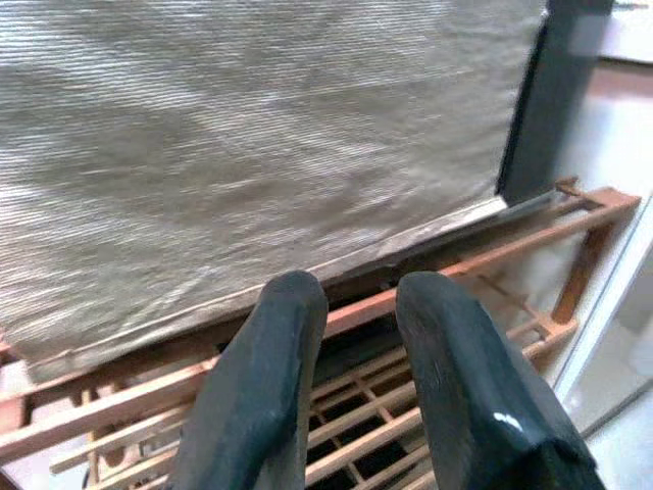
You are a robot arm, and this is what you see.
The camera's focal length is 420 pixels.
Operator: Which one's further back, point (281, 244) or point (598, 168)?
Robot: point (598, 168)
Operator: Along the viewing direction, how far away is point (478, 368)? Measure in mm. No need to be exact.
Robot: 62 mm
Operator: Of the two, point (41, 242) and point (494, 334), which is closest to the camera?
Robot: point (494, 334)
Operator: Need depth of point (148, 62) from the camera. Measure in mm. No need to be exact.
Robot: 167 mm
